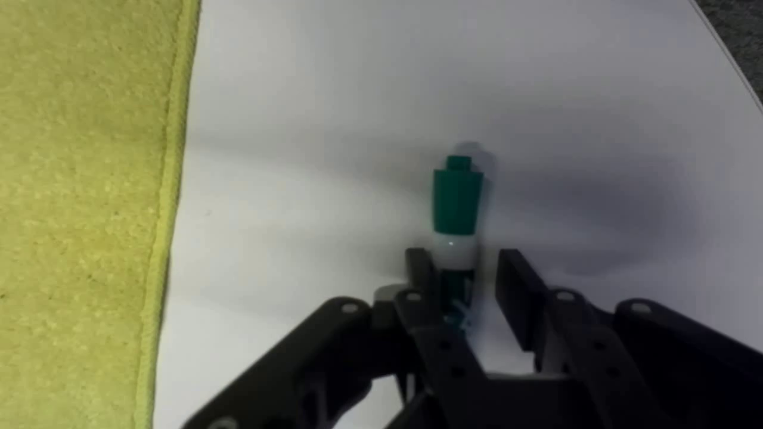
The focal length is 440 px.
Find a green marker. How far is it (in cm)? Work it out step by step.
Position in the image: (456, 189)
Opposite edges: (433, 241), (477, 243)
Apparent size = sqrt((477 - 433)^2 + (243 - 241)^2) = 44 px
Actual size: about 1.7 cm
Depth = focal length * actual size / apparent size = 440 * 1.7 / 44 = 17.0 cm
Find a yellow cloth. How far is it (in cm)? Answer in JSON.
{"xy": [96, 54], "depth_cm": 16.9}
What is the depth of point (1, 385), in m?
0.181
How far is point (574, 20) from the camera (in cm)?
16.5
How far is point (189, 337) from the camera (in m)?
0.181
